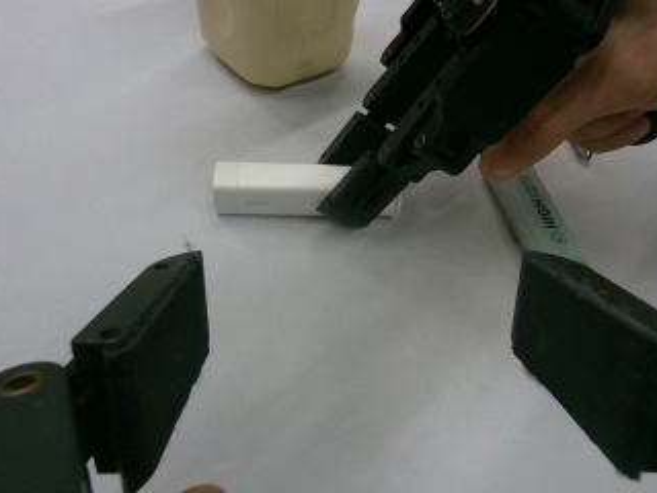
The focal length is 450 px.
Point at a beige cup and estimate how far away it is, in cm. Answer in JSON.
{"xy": [282, 40], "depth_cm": 25.5}
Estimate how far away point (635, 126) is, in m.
0.184
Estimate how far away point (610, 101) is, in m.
0.156
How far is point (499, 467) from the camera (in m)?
0.160
